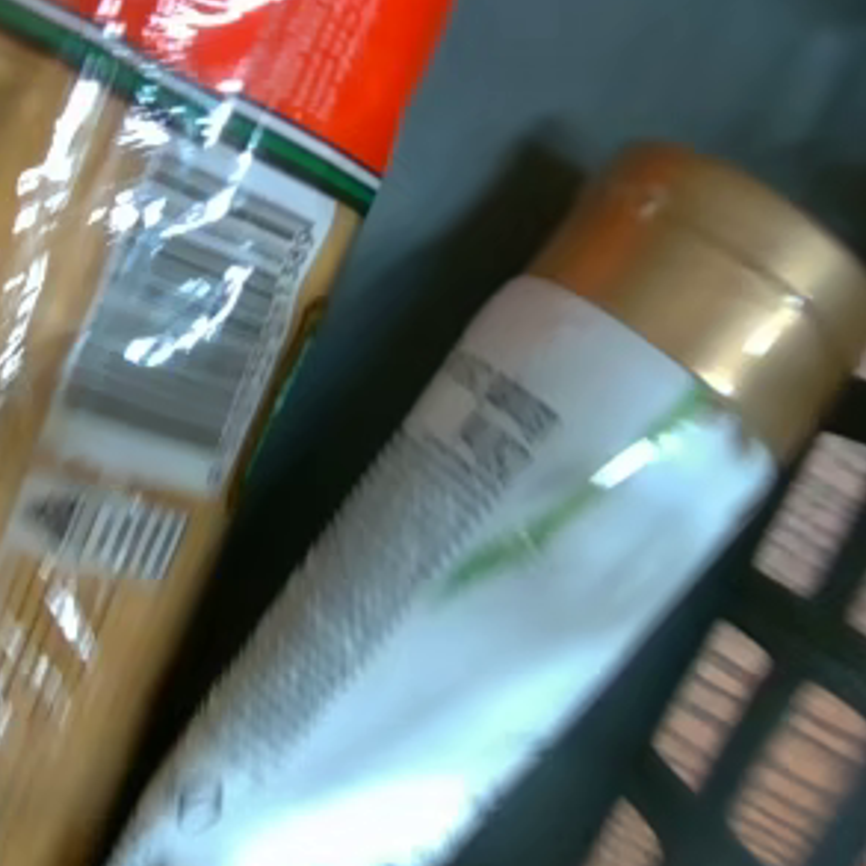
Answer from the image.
Q1. Which way, leftward or rightward in the camera's view, must the barcode at (101, 530) be slid to knock into the gold cap at (719, 279)?
A1. rightward

Q2. If we keep only the pixel columns to the left of the gold cap at (719, 279)'s center, is the barcode at (101, 530)'s center kept?
A2. yes

Q3. To crop the gold cap at (719, 279) out of the photo while keeping the barcode at (101, 530), which edge should you trim from: top or bottom?
A3. top

Q4. Suppose the gripper picks items starting from the bottom of the frame and working up. Which of the barcode at (101, 530) or the gold cap at (719, 279) does it pick second?
A4. the gold cap

